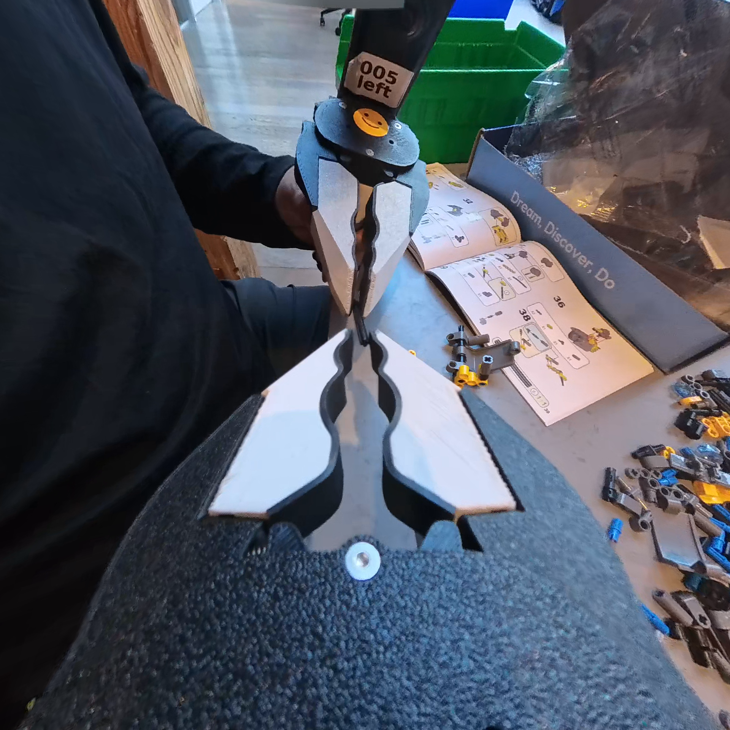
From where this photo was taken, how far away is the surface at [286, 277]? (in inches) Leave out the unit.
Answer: 49
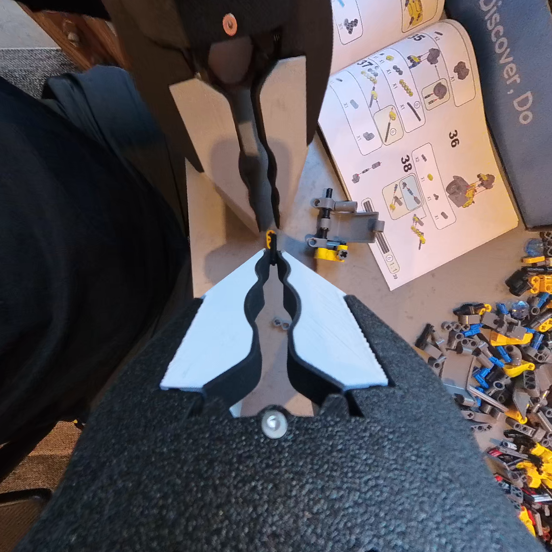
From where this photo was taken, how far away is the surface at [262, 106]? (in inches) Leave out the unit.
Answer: 5
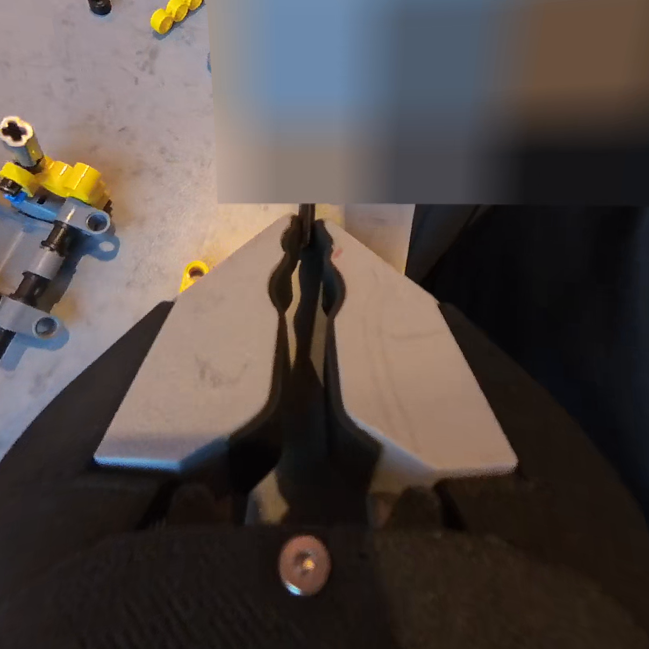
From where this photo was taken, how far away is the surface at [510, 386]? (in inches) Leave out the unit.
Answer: 3
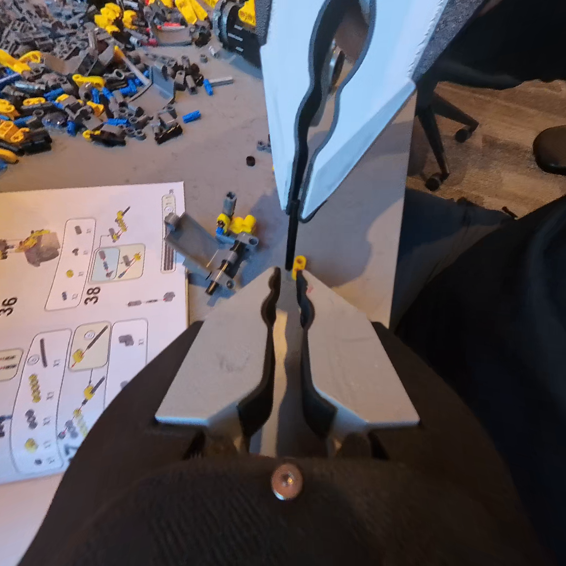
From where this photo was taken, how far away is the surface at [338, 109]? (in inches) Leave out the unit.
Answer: 4
